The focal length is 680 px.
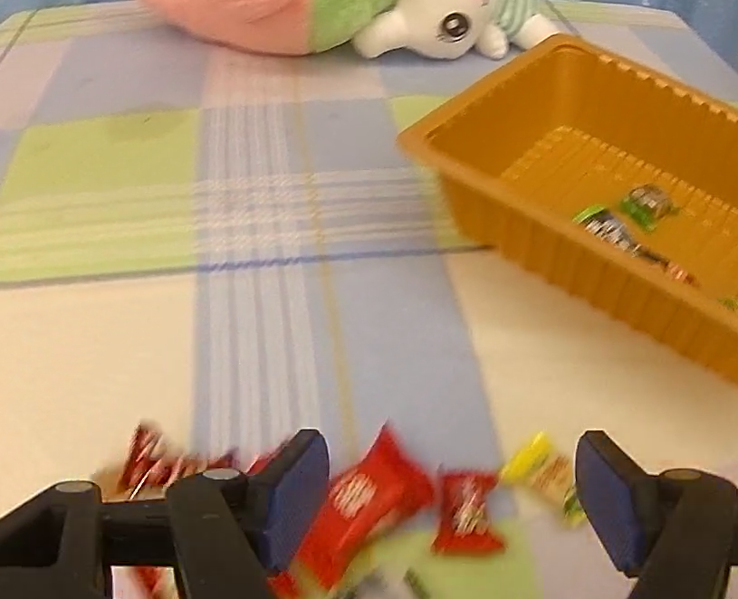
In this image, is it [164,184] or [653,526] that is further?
[164,184]

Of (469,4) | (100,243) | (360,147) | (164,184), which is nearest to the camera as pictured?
(100,243)

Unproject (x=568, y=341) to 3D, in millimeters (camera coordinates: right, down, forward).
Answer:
(108, 23, 358)

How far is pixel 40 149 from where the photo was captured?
0.463 m

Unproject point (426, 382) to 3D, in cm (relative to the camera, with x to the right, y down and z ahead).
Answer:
(2.8, 4.2, 33.8)

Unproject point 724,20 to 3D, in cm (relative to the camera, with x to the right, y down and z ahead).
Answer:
(52.2, -42.1, 84.8)

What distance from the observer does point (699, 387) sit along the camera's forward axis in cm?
33.5

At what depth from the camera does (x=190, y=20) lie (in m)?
0.547

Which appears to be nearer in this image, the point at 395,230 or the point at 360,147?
the point at 395,230

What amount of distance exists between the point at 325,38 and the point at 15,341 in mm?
337

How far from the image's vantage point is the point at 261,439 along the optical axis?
0.313 metres

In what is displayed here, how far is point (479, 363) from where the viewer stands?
347mm

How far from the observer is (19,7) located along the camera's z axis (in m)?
0.691

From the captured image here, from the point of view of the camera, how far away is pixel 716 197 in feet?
1.453

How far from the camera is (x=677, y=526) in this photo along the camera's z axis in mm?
80

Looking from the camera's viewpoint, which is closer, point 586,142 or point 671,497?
point 671,497

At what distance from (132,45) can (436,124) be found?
1.185ft

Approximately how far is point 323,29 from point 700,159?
30.9 centimetres

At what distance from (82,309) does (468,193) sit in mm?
228

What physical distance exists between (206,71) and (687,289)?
42.6 cm

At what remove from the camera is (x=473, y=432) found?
318 mm

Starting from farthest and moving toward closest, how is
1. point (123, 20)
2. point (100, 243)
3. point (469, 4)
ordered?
point (123, 20) > point (469, 4) > point (100, 243)

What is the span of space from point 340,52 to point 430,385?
0.359 meters
